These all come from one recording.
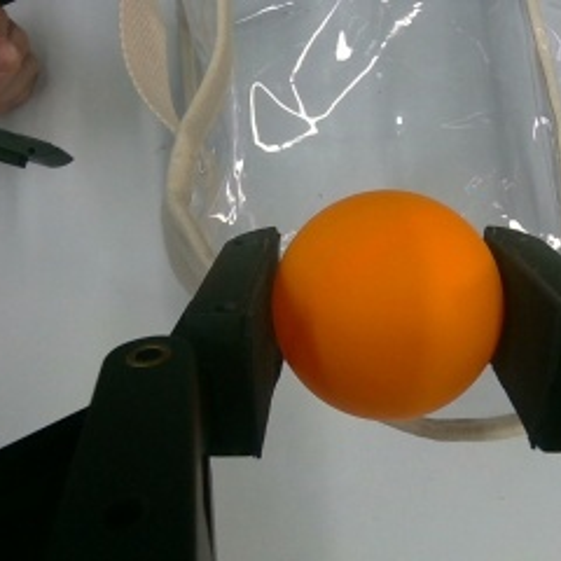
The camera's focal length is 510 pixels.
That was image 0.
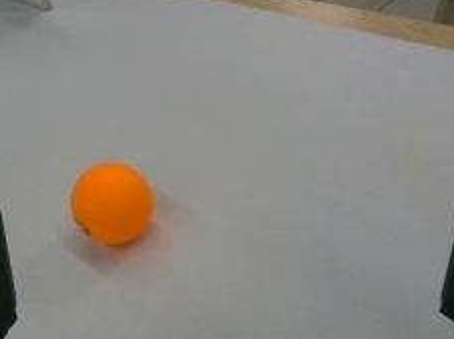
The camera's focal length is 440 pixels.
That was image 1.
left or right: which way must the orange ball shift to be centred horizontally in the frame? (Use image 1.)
Right
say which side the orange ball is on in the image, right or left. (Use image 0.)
Right
